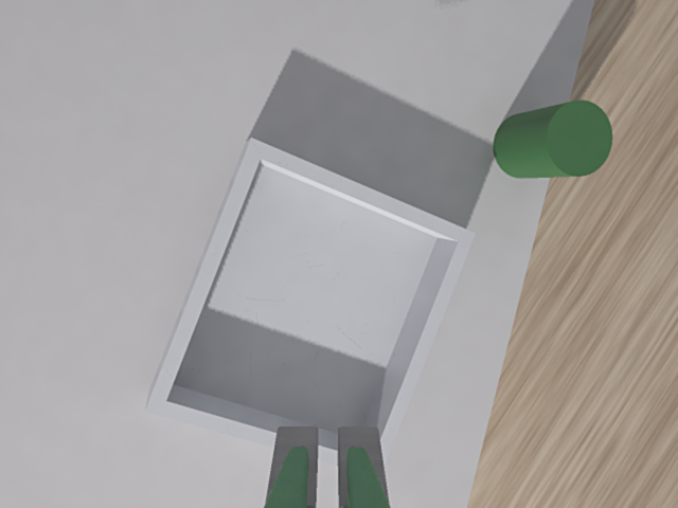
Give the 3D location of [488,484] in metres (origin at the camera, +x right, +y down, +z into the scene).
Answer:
(0.069, 0.106, 0.273)

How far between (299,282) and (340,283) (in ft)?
0.056

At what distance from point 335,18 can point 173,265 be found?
0.376 ft

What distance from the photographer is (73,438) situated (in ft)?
0.737

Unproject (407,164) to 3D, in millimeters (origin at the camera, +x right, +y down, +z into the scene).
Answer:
(28, -37, 245)

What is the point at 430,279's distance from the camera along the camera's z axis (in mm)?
240

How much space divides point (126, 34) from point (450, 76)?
0.417ft

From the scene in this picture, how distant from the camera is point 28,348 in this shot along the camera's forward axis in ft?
0.713

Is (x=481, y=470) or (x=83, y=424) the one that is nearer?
(x=83, y=424)

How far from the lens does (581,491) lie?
286mm

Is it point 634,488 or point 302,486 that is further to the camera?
point 634,488

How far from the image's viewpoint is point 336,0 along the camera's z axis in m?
0.231

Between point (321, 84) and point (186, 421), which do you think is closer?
point (186, 421)

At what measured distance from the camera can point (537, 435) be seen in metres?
0.276

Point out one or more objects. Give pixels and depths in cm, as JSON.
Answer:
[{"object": "tray", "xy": [307, 307], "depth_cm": 23.8}, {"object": "cylinder", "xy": [554, 141], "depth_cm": 21.6}]

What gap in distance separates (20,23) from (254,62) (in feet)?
0.267

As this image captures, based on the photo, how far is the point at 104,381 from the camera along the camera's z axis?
0.225 meters

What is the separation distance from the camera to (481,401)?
265mm
